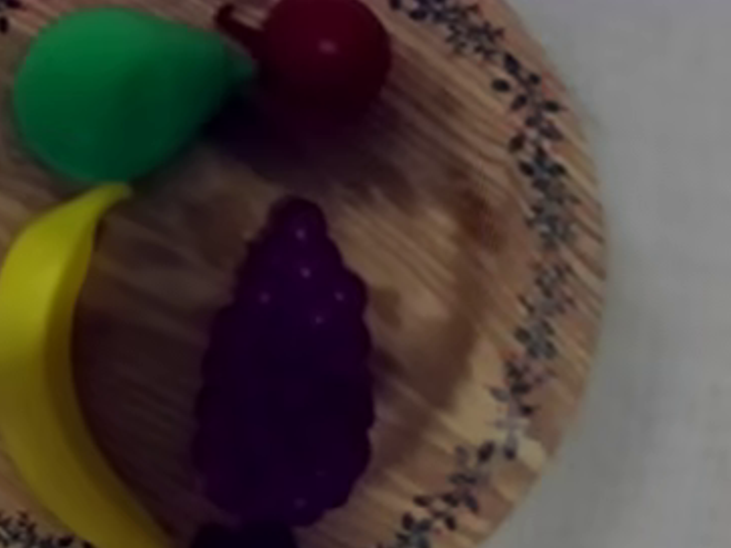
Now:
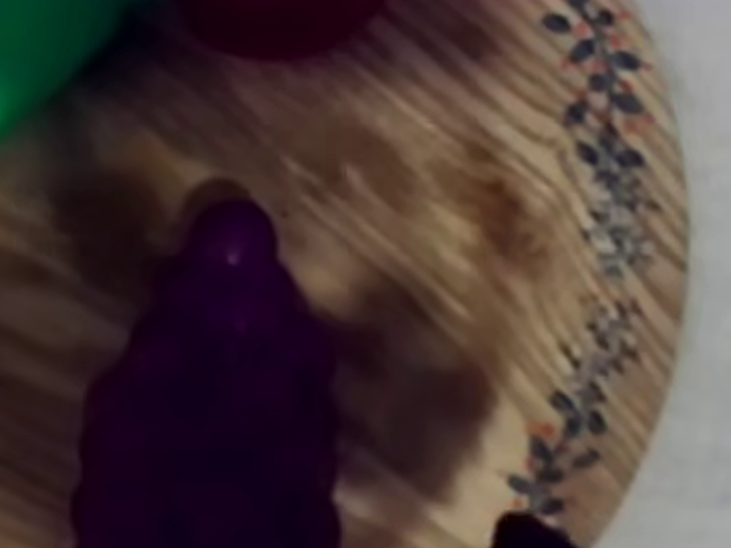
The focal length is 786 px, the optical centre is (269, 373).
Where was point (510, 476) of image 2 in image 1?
[492, 388]
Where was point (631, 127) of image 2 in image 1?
[556, 149]
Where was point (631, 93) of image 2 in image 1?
[554, 127]
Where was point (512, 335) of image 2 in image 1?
[485, 291]
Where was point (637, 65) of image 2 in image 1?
[557, 109]
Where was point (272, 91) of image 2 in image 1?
[323, 139]
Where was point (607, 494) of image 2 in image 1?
[564, 404]
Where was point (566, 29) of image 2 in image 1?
[507, 89]
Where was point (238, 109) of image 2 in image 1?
[302, 151]
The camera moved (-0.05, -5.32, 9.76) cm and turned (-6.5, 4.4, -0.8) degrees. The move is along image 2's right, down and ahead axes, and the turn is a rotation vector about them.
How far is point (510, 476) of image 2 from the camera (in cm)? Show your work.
In image 1: (492, 388)
Lens distortion: too large to triangulate
Depth ≈ 19.7 cm
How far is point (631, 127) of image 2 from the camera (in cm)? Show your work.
In image 1: (556, 149)
Lens distortion: too large to triangulate
Depth ≈ 17.0 cm
